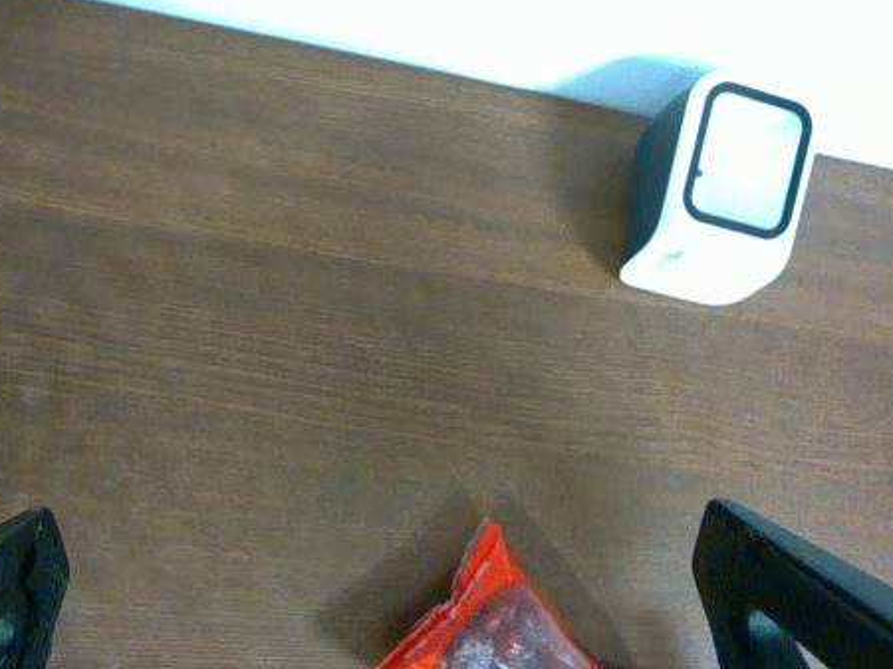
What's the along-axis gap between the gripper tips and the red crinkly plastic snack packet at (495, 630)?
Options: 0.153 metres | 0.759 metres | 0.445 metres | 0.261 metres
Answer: 0.153 metres
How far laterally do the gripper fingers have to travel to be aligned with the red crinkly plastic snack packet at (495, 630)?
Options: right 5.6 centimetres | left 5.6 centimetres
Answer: right 5.6 centimetres
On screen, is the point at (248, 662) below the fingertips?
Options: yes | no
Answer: yes
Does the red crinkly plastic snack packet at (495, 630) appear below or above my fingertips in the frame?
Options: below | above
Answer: below
